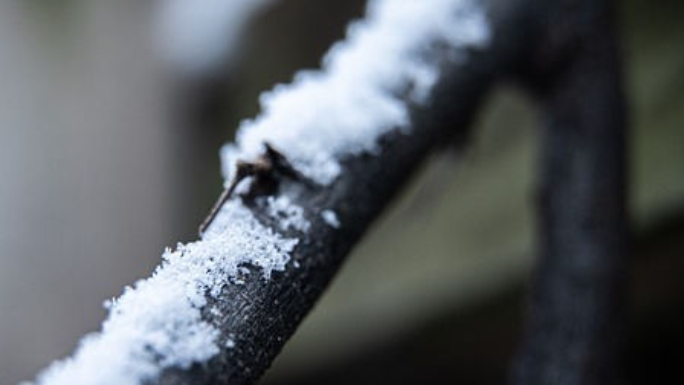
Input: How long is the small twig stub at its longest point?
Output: ~14 mm
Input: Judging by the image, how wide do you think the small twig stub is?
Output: ~5 mm
